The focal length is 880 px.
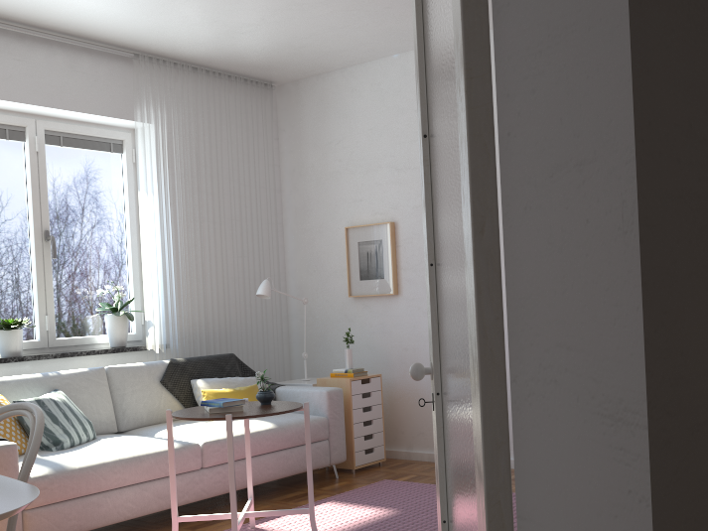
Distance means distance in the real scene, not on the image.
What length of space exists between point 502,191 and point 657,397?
18cm

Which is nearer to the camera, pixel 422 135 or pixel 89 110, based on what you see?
pixel 422 135

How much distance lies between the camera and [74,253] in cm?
593

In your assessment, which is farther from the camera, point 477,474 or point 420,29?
point 420,29

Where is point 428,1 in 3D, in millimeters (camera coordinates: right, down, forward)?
(80, -282, 955)

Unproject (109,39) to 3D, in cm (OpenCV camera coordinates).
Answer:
(-155, -143, 578)

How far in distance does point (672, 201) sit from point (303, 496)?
4.90m

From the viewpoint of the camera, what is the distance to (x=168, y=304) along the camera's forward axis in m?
6.06

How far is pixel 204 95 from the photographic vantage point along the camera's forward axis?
644 cm

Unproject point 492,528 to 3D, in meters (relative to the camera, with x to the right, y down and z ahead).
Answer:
(0.10, 0.19, 0.61)

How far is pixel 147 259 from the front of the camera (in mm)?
5984

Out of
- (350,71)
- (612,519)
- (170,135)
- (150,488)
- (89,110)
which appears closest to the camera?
(612,519)

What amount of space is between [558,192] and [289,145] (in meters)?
6.54

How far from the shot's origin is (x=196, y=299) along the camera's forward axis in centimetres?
626

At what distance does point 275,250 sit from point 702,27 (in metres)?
6.27

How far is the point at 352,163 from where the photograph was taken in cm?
663

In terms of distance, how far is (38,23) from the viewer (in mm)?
5428

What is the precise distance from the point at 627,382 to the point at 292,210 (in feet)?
21.4

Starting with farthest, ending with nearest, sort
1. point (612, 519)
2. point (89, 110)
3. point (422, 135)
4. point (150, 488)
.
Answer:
point (89, 110)
point (150, 488)
point (422, 135)
point (612, 519)

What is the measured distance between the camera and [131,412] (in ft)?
17.6

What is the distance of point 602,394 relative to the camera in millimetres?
574

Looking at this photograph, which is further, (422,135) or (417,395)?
(417,395)

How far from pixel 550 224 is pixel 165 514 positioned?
480 cm
